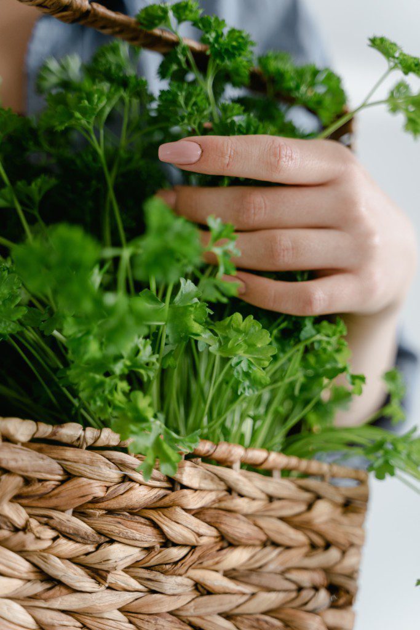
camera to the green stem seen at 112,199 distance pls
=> Around 31.6 centimetres.
